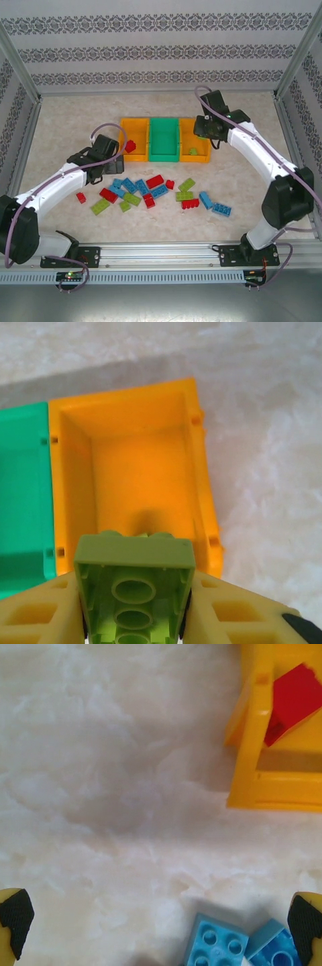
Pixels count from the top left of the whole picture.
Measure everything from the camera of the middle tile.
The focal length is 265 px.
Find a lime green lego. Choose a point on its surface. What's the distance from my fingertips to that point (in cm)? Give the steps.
Where the fingertips would meet: at (134, 585), depth ~ 9.3 cm
Lime green lego: at (134, 574), depth ~ 6.9 cm
Forward = object depth - fingertip depth = 6.9 - 9.3 = -2.4 cm
Right of the fingertips ~ 0.0 cm
Down from the fingertips ~ -1.2 cm
Distance = sqrt(forward**2 + right**2 + down**2) = sqrt((-2.4)**2 + 0.0**2 + (-1.2)**2) = 2.7 cm
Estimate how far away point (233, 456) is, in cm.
26.4
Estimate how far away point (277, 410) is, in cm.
26.1
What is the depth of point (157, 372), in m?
0.288
